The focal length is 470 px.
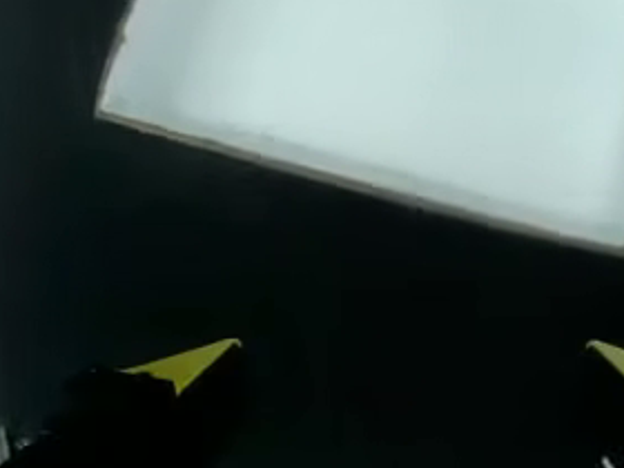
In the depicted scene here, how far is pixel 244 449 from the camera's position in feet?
1.322

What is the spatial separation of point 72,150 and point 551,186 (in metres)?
0.424

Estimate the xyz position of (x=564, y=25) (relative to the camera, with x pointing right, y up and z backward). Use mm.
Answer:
(199, 168, -312)

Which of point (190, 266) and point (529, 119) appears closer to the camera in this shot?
point (529, 119)

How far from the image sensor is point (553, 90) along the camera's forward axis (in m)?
0.320

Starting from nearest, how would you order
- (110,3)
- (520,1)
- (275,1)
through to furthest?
(520,1) → (275,1) → (110,3)

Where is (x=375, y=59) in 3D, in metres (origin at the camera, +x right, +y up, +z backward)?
(0.046, 0.135, -0.343)

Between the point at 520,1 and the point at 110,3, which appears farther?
the point at 110,3

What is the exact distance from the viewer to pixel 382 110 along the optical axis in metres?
0.346

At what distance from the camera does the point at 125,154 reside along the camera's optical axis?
39.2 cm

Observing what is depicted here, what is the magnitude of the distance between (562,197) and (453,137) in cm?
9.9

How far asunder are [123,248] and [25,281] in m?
0.146

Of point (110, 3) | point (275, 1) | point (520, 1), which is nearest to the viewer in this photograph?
point (520, 1)

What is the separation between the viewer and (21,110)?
1.359 ft

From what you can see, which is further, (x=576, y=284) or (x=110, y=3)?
(x=110, y=3)

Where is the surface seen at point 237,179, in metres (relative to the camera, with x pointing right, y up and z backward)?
(-0.061, 0.042, -0.374)

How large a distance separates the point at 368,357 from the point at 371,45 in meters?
0.248

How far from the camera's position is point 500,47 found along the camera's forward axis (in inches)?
12.77

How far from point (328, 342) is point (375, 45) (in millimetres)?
238

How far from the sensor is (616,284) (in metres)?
0.327

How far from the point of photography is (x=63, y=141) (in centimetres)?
40.5

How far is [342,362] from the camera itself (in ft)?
1.230

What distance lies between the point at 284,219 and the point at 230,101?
0.341 feet
